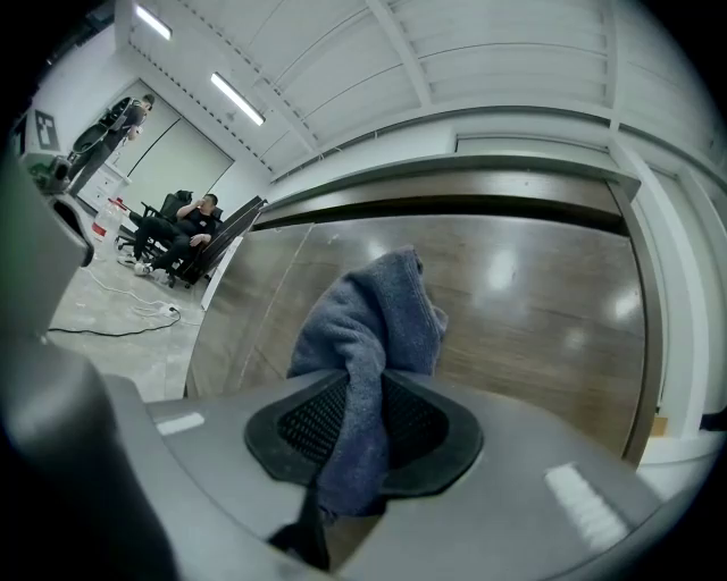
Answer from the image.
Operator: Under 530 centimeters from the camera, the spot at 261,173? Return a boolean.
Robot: true
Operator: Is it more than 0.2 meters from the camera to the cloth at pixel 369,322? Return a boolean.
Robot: false
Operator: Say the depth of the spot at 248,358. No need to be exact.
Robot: 20 centimeters
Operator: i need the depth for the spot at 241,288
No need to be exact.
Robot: 30 centimeters
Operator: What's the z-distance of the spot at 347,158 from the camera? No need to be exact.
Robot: 173 centimeters
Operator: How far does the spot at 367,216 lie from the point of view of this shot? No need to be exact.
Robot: 20 centimeters
